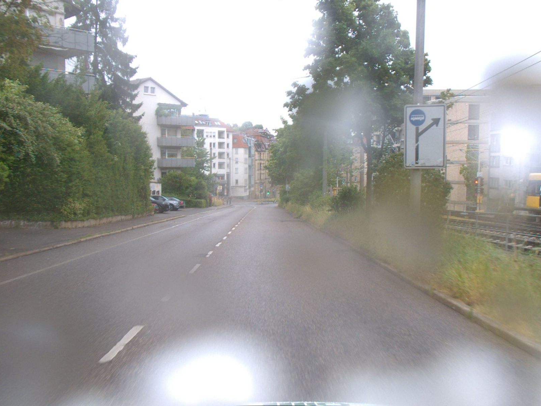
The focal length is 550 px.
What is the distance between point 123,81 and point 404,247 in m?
36.6

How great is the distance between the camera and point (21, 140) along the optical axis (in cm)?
2180

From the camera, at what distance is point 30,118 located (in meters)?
22.0

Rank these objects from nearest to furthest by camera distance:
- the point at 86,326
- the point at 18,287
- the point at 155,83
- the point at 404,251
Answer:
1. the point at 86,326
2. the point at 18,287
3. the point at 404,251
4. the point at 155,83

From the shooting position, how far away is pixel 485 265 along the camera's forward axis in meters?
7.83

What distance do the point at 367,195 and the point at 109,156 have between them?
49.3ft

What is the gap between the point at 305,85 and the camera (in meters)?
19.4

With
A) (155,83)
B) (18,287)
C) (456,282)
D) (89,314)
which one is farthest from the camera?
(155,83)

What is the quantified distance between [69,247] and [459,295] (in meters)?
12.7

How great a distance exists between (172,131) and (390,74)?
2491 inches

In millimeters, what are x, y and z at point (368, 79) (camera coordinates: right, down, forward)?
(3434, -4152, 19139)

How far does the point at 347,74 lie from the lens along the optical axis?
17846 mm

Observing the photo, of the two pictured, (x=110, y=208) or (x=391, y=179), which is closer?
(x=391, y=179)

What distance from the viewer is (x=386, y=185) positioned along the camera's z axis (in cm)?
1456

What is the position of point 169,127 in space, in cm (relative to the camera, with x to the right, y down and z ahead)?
(-1436, -1031, 7809)

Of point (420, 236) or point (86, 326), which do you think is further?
point (420, 236)

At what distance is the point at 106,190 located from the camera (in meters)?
28.4

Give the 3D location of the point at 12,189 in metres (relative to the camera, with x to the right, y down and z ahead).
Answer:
(-10.30, -0.51, 21.92)

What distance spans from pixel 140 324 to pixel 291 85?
1389 centimetres

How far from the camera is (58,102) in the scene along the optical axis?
25.8m

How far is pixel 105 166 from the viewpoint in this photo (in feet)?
94.1

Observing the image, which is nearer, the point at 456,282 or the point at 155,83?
the point at 456,282

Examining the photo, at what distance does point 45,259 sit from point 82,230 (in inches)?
391
